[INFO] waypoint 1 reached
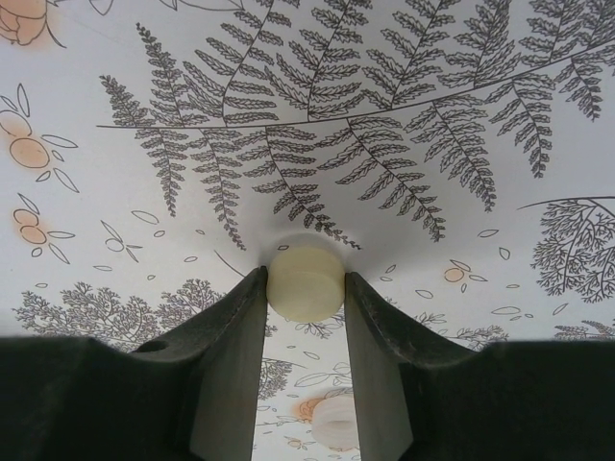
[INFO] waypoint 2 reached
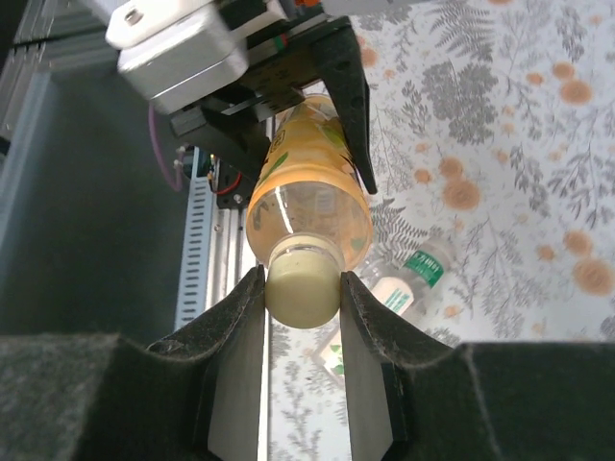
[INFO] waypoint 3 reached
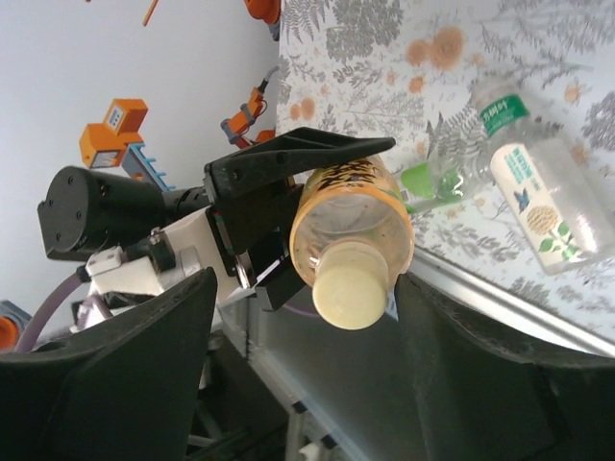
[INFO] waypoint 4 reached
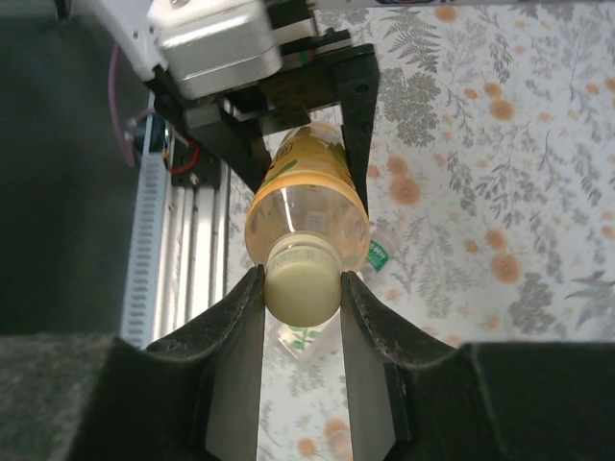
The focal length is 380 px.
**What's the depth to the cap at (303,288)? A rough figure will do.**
Roughly 12 centimeters.

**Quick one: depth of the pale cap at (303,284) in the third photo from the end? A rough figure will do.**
Roughly 13 centimeters.

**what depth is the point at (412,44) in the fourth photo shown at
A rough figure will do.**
Maybe 65 centimeters.

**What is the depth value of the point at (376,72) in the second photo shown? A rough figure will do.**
60 centimeters or so.

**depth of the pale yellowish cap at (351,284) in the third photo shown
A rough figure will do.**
Roughly 15 centimeters.

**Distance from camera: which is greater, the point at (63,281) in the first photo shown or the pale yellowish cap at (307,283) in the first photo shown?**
The point at (63,281) in the first photo shown is further.

